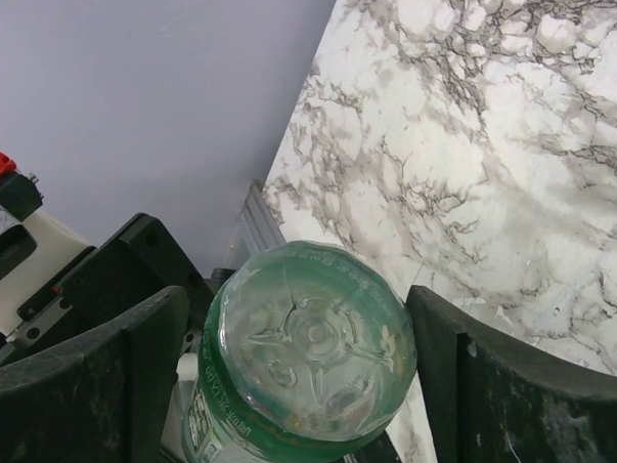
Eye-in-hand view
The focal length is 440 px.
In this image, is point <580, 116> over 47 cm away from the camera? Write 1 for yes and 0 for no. 0
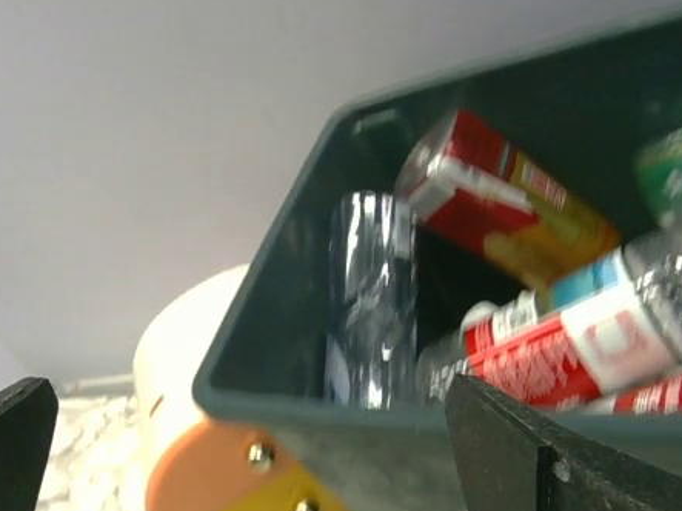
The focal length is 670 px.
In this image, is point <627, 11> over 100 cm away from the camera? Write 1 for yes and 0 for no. 0
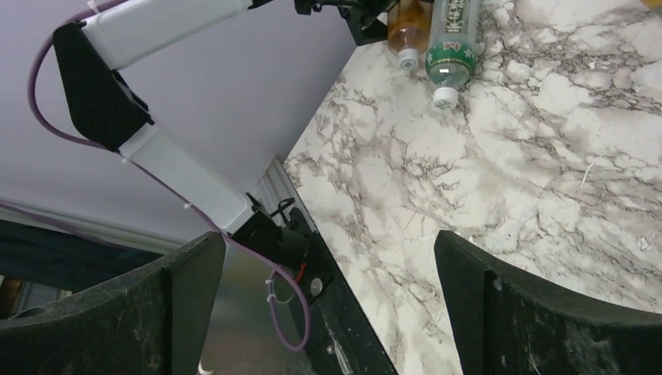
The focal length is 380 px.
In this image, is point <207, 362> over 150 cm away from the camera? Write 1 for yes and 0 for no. 0
